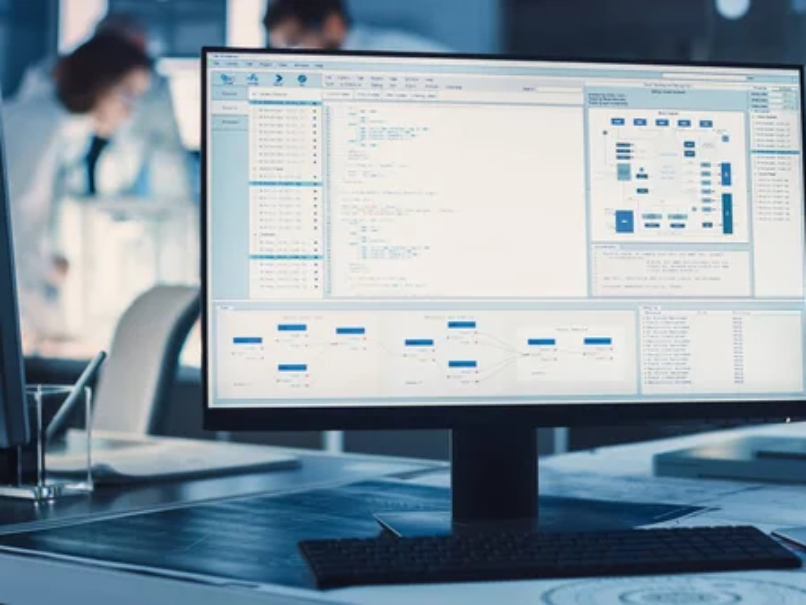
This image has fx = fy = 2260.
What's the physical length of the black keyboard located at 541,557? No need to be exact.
40 cm, roughly.
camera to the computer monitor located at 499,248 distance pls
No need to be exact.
It's roughly 206 cm from the lens.
